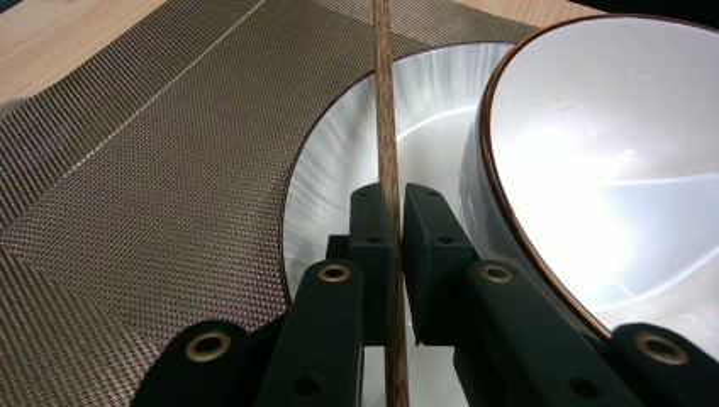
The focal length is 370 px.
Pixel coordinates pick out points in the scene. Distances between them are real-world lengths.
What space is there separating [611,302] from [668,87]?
0.074 metres

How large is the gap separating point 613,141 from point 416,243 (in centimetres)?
9.6

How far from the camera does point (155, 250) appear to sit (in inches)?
5.91

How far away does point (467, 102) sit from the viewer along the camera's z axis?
174 millimetres

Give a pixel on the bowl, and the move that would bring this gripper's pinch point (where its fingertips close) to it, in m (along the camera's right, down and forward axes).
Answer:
[592,153], offset (0.075, -0.026, 0.020)

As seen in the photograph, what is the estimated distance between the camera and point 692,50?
0.115m

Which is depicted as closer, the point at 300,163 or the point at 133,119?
the point at 300,163

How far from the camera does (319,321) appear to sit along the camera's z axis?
0.197 ft

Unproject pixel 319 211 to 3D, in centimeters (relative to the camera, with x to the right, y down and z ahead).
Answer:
(-1.5, 0.3, 13.9)

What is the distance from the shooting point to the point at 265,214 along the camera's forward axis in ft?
0.522

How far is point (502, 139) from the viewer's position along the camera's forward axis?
12.1 centimetres

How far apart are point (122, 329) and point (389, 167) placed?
4.51 inches

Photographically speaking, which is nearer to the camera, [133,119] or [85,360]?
[85,360]

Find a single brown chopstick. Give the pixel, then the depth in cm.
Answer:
(384,102), 12.0 cm

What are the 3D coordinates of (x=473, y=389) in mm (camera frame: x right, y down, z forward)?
(22, 36, 71)

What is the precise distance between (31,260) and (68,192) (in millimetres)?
32

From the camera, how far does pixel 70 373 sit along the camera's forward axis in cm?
12.7

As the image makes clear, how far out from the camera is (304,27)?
0.221 m

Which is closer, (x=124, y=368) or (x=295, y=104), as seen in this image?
(x=124, y=368)
